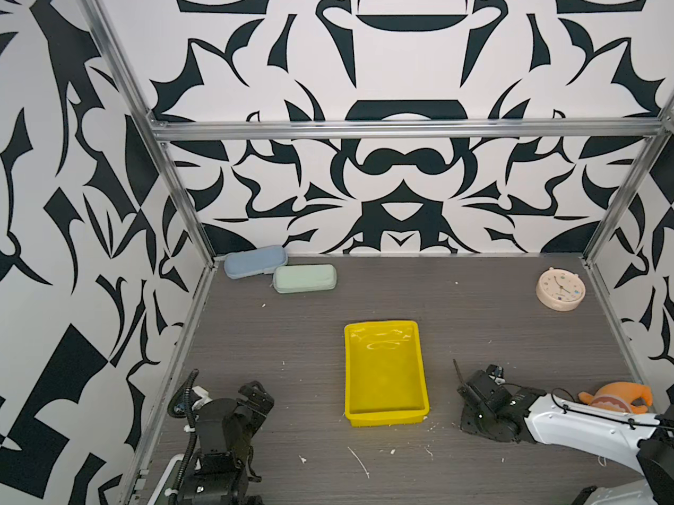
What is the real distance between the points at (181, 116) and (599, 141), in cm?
101.0
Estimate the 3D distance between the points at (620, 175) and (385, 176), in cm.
62.0
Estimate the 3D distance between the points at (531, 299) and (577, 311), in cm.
12.3
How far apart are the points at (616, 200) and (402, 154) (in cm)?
60.9
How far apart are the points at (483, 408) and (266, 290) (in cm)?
71.7
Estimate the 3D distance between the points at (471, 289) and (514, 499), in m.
0.55
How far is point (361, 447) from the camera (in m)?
0.87
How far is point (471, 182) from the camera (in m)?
1.09
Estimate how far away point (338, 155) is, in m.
1.03
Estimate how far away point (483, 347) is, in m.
1.03
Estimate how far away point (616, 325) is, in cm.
113.6
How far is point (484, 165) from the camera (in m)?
1.05
